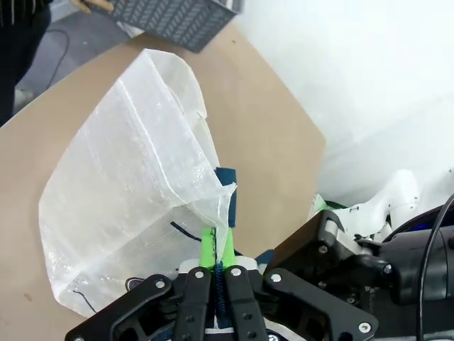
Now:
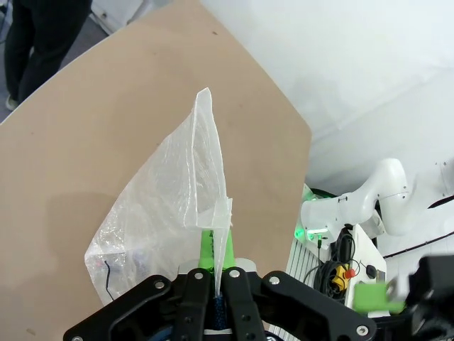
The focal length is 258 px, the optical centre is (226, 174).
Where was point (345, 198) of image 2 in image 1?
[357, 208]
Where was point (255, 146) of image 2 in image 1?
[266, 149]
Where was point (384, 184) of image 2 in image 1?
[396, 194]
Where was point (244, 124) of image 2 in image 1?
[257, 128]
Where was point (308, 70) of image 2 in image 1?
[326, 83]
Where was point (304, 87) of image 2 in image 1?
[321, 100]
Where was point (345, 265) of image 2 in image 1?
hidden
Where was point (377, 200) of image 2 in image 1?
[388, 211]
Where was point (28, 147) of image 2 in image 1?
[50, 128]
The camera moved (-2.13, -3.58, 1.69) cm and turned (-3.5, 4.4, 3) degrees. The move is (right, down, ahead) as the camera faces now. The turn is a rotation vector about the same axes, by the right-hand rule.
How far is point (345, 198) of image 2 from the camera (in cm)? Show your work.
Same point in image 1: (357, 208)
Lens distortion: too large to triangulate
Depth by eye ≈ 78.8 cm
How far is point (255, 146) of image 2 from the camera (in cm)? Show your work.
Same point in image 1: (266, 149)
Lens distortion: small
With the camera's turn undone = (266, 149) rotated by (3.5, -4.4, -3) degrees = (244, 132)
Disparity in y = 132 - 146 = -14 px
Pixels from centre = 132 - 174 = -42 px
Depth = (focal length * move down - pixels from centre * move ahead) / disparity = (258 * (-3.58) - (-42) * 1.69) / (-14) = (-923.64 - (-70.98)) / (-14) = -852.66 / (-14) = 60.9 cm
